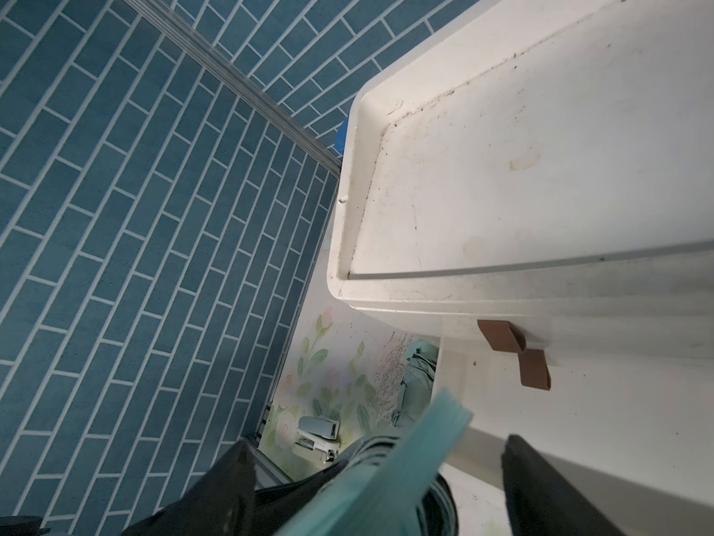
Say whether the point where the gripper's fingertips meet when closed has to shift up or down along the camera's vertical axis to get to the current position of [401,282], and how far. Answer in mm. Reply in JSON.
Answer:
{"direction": "up", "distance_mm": 44}

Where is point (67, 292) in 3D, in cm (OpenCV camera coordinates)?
(-49.9, 4.1, 53.9)

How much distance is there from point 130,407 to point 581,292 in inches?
29.26

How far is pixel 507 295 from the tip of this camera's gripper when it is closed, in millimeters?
104

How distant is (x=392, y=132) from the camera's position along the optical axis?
31.1 cm

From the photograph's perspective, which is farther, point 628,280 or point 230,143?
point 230,143

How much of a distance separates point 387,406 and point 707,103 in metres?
0.453

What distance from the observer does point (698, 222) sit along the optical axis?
0.390ft

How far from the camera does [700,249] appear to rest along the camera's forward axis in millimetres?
115

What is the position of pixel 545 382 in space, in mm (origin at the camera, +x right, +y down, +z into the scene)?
(152, 86, 232)

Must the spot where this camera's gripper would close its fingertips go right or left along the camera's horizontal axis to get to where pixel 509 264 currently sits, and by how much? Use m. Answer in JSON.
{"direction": "right", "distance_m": 0.083}

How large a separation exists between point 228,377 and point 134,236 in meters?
0.341

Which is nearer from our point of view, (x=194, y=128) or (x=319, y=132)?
(x=194, y=128)

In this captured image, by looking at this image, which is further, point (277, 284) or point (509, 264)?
point (277, 284)

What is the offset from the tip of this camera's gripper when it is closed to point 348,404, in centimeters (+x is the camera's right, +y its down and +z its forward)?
(-1.9, 17.5, 44.1)

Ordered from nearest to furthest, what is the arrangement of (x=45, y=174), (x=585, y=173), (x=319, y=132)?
1. (x=585, y=173)
2. (x=45, y=174)
3. (x=319, y=132)

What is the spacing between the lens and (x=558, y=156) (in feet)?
0.575

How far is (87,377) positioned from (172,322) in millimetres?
151

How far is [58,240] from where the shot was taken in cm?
53.6

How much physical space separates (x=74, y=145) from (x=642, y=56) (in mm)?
766

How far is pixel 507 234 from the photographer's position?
178 millimetres

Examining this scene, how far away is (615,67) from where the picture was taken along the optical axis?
172 mm

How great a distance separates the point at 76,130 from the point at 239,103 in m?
0.324

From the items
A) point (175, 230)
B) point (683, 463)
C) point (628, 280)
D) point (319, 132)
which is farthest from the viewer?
point (319, 132)

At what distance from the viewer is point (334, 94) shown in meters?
0.720

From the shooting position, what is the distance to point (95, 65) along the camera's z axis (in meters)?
0.581

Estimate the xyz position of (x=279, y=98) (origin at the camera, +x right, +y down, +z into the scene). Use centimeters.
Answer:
(-19.4, -39.6, 78.1)
